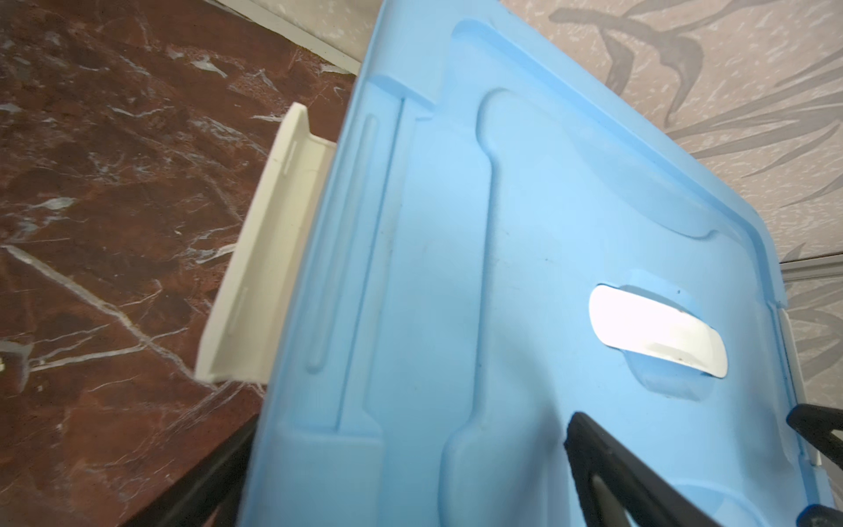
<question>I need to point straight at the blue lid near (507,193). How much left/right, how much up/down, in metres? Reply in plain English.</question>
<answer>To aim the arm at the blue lid near (507,193), jog it 0.04 m to the right and 0.06 m up.</answer>
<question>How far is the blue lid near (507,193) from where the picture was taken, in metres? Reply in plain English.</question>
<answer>The blue lid near (507,193) appears at a camera distance of 0.12 m.</answer>
